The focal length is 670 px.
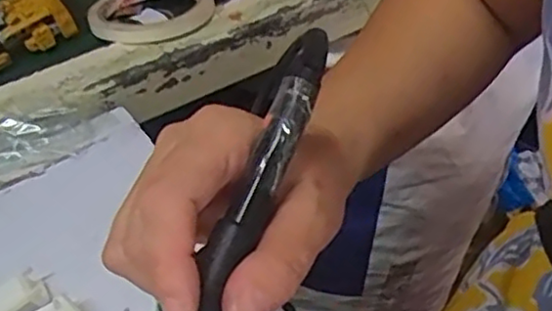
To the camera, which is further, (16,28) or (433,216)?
(433,216)

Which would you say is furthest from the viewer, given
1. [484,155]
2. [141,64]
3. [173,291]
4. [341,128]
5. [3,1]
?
[484,155]

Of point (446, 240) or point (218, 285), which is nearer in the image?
point (218, 285)

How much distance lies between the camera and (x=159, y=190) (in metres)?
0.222

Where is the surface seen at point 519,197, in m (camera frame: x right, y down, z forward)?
(0.318, 0.054, 0.873)

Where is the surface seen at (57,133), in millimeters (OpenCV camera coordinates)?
(-146, -15, 447)

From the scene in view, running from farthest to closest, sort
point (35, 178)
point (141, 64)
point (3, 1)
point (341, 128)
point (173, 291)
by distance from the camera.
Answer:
point (3, 1) > point (141, 64) > point (35, 178) > point (341, 128) > point (173, 291)

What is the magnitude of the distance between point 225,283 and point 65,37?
14.12 inches

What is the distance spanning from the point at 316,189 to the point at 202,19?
301mm

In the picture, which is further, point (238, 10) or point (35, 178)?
point (238, 10)

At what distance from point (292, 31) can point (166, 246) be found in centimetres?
35.7

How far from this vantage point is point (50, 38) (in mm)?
520

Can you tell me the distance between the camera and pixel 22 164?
17.07 inches

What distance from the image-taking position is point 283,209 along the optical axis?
0.251m

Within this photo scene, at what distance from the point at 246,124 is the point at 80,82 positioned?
26.2 cm

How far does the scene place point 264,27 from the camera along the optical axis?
53.1 cm

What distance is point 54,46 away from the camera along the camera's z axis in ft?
1.719

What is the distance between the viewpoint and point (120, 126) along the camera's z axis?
0.464 metres

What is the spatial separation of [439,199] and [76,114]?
1.282 feet

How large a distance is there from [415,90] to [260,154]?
14.9 cm

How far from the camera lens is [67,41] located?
1.728 feet

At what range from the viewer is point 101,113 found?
472mm

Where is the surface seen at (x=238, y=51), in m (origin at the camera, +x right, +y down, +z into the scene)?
(-0.029, -0.082, 0.530)
